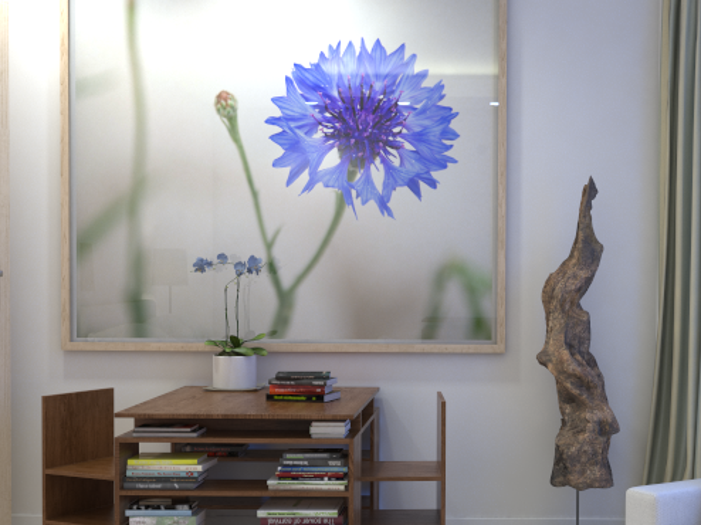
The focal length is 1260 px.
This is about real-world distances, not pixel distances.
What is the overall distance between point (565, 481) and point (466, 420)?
1.60 feet

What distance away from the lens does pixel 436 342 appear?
4.75 m

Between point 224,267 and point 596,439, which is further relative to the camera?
point 224,267

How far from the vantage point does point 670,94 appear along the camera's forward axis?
454cm

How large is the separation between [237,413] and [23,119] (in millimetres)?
1681

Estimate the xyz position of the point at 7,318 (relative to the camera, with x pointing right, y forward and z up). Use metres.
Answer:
(-1.25, 4.78, -0.21)

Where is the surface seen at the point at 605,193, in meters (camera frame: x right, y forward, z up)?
(0.96, 4.69, 0.26)

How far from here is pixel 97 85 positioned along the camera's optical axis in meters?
4.90

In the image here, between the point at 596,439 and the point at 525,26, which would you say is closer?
the point at 596,439

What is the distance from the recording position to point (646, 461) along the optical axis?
15.1 ft

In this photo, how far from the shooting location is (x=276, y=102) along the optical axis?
482 cm

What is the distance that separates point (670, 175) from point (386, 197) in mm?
1066

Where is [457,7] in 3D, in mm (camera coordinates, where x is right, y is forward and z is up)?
(405, 4746, 957)

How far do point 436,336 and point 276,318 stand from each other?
24.1 inches

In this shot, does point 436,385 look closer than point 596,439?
No

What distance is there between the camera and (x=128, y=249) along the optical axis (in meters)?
4.88

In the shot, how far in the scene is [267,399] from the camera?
429cm

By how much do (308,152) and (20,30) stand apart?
3.88 ft

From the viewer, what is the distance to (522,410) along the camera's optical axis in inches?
186

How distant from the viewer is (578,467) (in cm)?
440

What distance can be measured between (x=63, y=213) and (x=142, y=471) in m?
1.31
